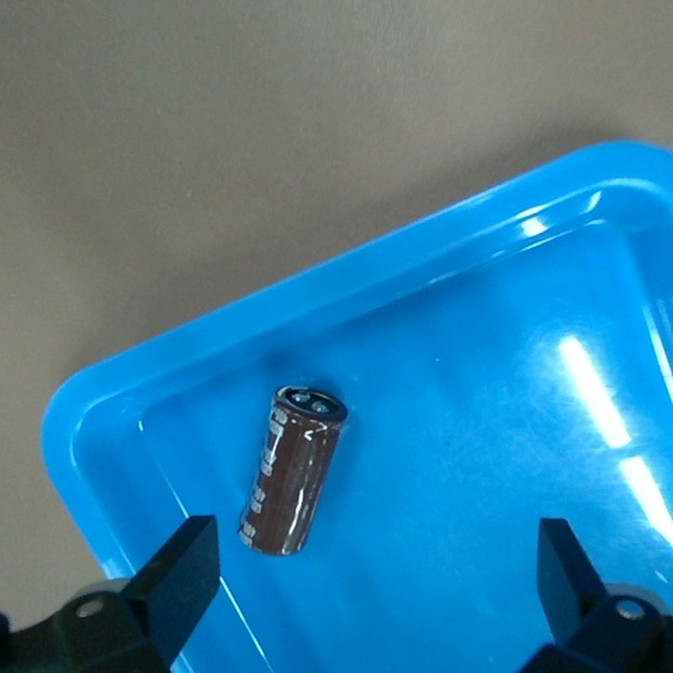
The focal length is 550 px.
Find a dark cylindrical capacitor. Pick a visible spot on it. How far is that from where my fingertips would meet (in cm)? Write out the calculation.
Where the fingertips would meet: at (378, 548), depth ~ 16.4 cm
Dark cylindrical capacitor: at (306, 419), depth ~ 19.7 cm
Forward = object depth - fingertip depth = 19.7 - 16.4 = 3.3 cm
Right of the fingertips ~ -2.8 cm
Down from the fingertips ~ -3.4 cm
Straight-line distance = sqrt(forward**2 + right**2 + down**2) = sqrt(3.3**2 + (-2.8)**2 + (-3.4)**2) = 5.5 cm
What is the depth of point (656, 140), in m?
0.20
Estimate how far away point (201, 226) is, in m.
0.22
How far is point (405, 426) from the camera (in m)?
0.22
